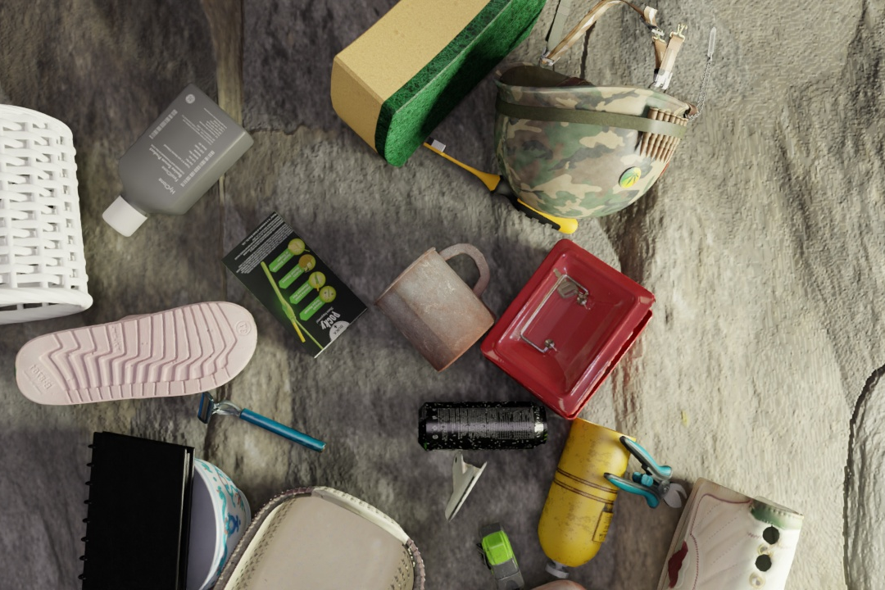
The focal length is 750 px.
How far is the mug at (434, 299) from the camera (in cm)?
80.6
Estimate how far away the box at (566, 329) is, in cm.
81.5
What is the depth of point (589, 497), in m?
0.773
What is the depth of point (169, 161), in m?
0.804
